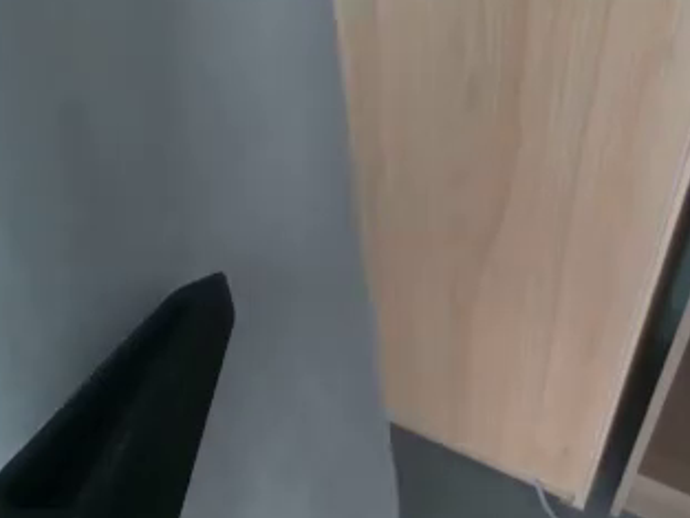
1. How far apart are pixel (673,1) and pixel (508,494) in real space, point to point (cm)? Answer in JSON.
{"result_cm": 80.1}
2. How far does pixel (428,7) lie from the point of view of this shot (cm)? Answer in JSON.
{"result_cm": 64.6}
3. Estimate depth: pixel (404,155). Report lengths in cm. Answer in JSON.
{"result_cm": 76.6}
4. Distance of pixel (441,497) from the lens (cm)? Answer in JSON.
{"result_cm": 110.6}
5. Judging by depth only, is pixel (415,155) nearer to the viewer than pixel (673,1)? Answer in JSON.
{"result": false}
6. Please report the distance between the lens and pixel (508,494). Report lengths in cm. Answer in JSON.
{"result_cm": 109.4}
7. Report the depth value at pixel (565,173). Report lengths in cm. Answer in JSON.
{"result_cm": 67.3}
